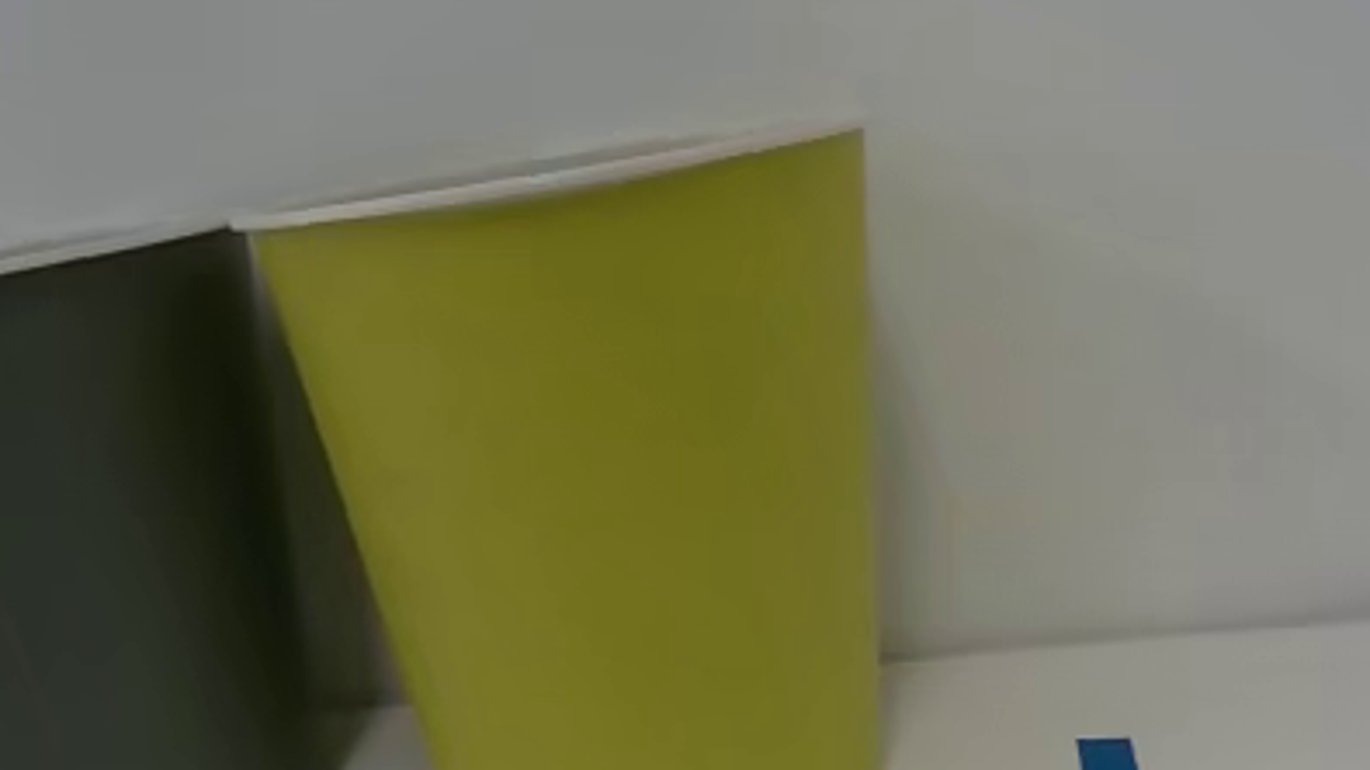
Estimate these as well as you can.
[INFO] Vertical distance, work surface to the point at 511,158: 230 mm.
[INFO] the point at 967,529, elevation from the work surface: 55 mm.
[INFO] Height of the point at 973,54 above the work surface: 241 mm.
